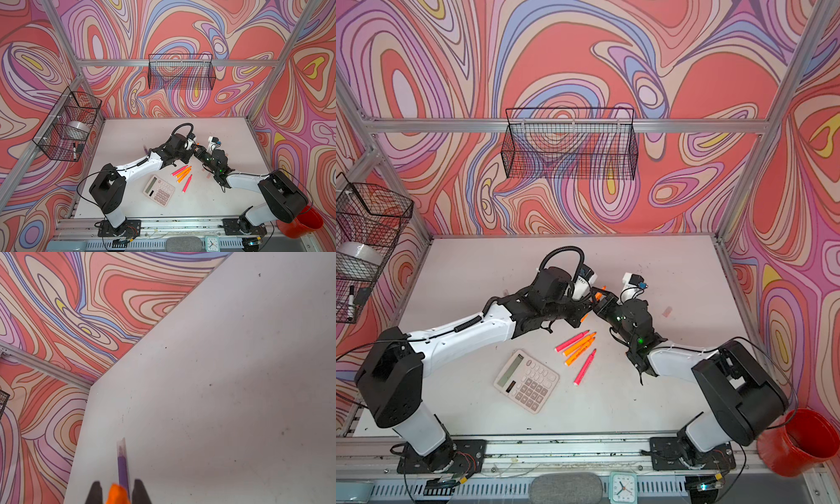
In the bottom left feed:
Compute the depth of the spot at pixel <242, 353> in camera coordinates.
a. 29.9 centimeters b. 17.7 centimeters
a.

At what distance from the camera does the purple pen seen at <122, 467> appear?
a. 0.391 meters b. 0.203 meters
a.

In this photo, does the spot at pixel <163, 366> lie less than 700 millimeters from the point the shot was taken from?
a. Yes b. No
a.

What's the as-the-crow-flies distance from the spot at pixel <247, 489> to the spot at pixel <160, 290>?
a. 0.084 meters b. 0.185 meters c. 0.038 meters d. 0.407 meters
d.

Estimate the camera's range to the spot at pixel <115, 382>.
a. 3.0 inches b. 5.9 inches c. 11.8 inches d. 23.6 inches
d.

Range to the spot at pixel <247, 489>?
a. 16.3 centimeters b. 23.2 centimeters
b.

